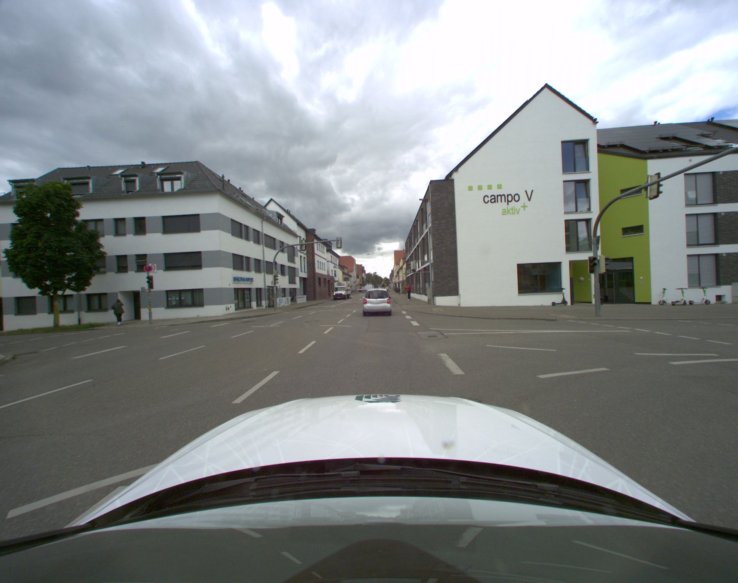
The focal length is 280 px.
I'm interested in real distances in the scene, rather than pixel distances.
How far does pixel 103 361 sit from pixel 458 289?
1931cm

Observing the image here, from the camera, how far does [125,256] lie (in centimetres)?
2070

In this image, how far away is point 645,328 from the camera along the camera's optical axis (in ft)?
30.1

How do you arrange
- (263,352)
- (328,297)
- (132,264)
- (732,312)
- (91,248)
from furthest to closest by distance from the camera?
(328,297) → (132,264) → (91,248) → (732,312) → (263,352)

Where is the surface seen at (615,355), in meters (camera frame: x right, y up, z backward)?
(5.01, -1.35, -5.73)

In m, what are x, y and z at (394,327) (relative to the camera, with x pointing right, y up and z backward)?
(0.79, -1.43, -10.62)

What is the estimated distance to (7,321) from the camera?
68.6 feet

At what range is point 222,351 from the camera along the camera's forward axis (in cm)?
733

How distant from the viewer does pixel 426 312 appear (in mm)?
17385

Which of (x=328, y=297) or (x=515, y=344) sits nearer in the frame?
(x=515, y=344)

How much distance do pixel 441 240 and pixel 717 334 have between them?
1475 cm

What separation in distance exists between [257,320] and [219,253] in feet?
24.4

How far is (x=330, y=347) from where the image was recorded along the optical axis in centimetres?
732

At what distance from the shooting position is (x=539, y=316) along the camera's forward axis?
13.9 m

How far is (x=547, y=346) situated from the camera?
22.1ft

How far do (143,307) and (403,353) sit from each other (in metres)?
22.8

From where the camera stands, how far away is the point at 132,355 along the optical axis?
749 cm

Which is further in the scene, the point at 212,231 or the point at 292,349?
the point at 212,231

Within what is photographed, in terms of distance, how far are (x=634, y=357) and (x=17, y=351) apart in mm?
19148

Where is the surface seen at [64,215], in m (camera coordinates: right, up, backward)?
(-19.45, 4.58, -17.34)

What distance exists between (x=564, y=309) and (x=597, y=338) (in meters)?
10.9

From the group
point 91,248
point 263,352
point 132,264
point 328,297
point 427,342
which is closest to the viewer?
point 263,352
